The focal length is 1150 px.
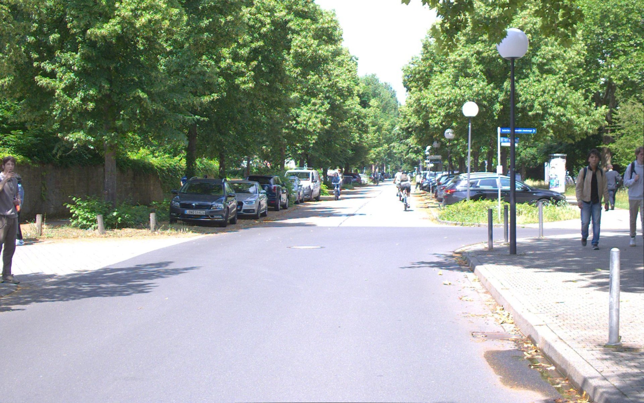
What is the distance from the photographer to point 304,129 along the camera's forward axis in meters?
69.8

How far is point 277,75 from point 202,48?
19.8ft

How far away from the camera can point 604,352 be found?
929cm

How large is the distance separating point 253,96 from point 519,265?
3083cm

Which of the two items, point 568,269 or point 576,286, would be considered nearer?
point 576,286

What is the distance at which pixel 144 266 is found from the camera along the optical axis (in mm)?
19674

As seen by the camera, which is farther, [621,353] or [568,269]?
[568,269]

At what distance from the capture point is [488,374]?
9180mm

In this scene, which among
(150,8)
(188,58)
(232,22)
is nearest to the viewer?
(150,8)

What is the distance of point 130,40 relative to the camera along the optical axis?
30.4 meters

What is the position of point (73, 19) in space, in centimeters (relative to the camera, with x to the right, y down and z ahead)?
(-673, -483, 3143)

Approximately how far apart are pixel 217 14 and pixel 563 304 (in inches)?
814

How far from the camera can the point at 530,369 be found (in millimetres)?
9431

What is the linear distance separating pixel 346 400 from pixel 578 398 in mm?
1675

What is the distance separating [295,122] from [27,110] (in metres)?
22.6

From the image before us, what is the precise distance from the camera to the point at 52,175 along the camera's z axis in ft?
123

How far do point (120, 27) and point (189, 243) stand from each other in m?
5.92

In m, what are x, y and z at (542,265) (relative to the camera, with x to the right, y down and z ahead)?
(3.47, 1.05, 17.92)

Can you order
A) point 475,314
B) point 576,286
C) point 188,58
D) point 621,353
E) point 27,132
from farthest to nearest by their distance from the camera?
point 188,58 → point 27,132 → point 576,286 → point 475,314 → point 621,353

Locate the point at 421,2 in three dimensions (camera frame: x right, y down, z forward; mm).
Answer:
(1438, -2747, 16352)

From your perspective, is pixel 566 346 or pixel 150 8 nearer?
pixel 566 346

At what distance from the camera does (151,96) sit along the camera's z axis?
29.5m

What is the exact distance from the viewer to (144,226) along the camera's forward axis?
31756 millimetres
